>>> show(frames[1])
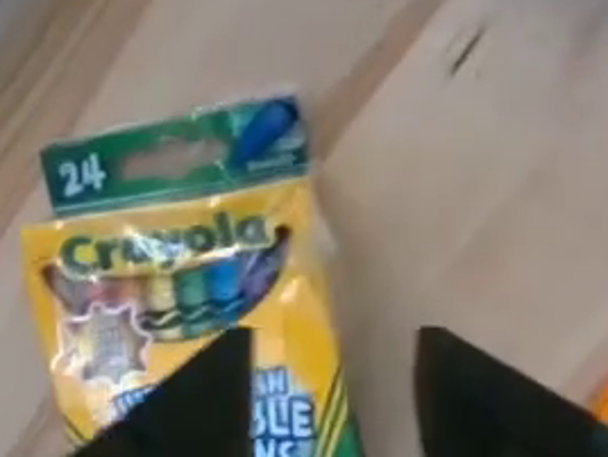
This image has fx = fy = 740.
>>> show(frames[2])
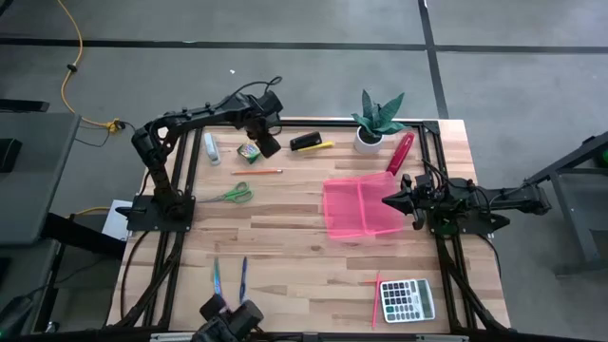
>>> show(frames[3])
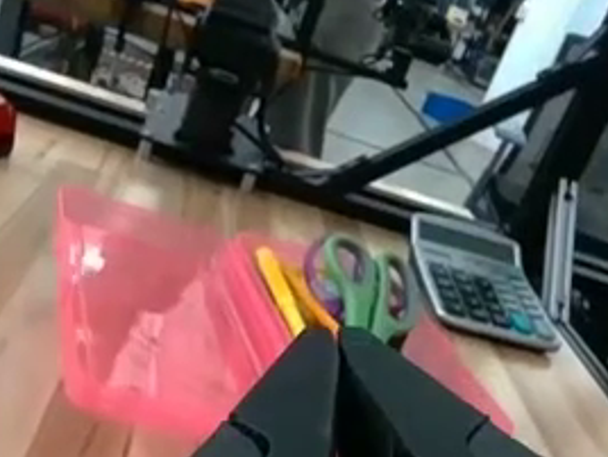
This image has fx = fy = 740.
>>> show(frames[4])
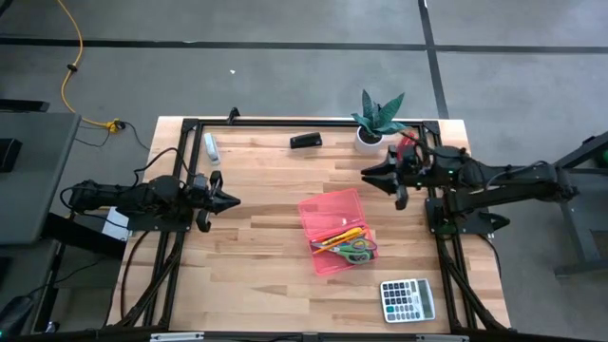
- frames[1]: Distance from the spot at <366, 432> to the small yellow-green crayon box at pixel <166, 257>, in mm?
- About 72 mm.
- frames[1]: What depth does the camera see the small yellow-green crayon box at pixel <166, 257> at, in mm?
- About 189 mm.
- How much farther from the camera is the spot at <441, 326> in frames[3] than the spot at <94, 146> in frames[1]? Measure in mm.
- 417 mm.
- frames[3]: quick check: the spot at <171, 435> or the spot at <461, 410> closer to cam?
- The spot at <461, 410>.
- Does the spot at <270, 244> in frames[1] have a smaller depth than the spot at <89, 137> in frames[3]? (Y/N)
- Y.
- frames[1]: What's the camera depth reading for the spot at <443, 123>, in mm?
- About 186 mm.
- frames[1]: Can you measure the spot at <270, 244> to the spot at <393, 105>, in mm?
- About 47 mm.
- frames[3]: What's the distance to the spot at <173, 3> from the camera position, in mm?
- About 1782 mm.
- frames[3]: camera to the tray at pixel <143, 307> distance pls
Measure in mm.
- About 472 mm.
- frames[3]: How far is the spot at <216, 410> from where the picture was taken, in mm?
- About 402 mm.
